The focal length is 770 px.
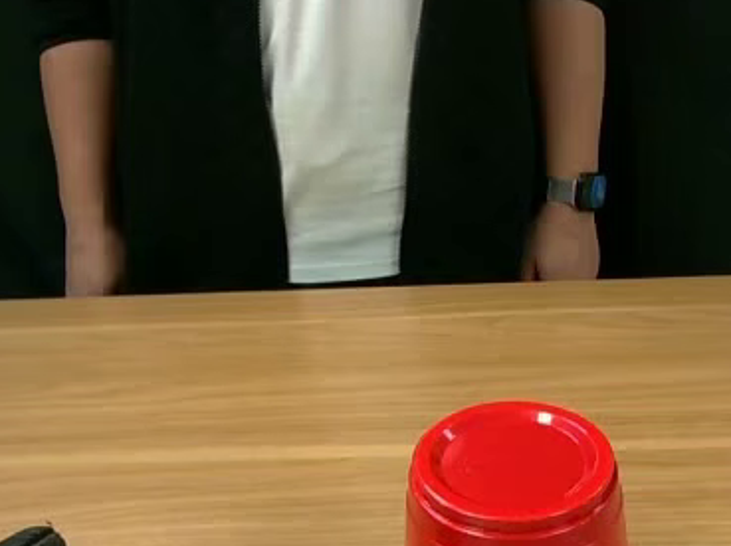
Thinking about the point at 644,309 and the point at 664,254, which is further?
the point at 664,254

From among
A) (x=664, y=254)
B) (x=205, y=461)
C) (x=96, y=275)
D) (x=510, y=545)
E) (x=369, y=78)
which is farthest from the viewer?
(x=664, y=254)

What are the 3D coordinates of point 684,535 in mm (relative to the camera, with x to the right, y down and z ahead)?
(148, 122, 342)

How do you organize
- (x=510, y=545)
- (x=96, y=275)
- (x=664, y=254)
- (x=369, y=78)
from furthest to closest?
(x=664, y=254) > (x=96, y=275) > (x=369, y=78) > (x=510, y=545)

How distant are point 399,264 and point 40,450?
336mm

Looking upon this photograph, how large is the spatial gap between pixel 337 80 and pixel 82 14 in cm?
26.6

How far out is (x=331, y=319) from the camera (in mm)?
599

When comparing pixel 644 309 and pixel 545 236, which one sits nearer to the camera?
pixel 644 309

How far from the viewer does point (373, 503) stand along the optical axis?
0.392 metres

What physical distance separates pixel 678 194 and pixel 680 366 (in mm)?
421

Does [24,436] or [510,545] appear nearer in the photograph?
[510,545]

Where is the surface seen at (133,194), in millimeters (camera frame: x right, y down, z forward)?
(-204, -70, 709)

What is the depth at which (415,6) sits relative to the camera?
620 millimetres

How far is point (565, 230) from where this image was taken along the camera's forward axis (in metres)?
0.684

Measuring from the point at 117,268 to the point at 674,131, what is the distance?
0.596m

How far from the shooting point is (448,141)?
2.133 feet

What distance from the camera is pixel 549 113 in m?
0.680

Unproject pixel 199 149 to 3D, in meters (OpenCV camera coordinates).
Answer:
(-0.140, -0.106, 0.675)

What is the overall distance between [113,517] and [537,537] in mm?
275

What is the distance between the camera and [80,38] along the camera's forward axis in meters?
0.736

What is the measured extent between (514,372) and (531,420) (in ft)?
0.836

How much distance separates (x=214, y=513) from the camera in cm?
39.9

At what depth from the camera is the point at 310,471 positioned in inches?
16.61
